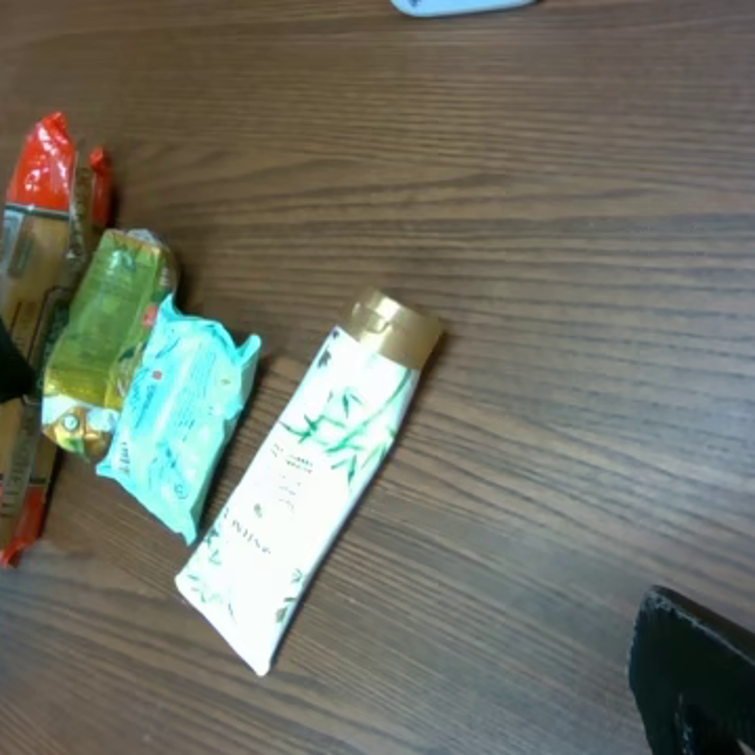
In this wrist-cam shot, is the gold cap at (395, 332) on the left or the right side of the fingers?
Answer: right
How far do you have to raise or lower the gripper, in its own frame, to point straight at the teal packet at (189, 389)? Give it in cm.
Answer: down: 10.4
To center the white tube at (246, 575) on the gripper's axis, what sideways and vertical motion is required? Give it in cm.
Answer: left: 2.9, down: 17.8
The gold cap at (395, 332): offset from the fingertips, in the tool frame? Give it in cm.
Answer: right: 4.5, down: 4.7, forward: 23.7
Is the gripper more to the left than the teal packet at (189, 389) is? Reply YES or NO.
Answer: NO
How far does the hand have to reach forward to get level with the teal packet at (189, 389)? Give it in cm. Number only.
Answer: 29.1
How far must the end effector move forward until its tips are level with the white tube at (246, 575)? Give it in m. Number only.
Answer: 0.215
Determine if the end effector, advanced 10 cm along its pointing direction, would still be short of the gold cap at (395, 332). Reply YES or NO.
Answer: YES
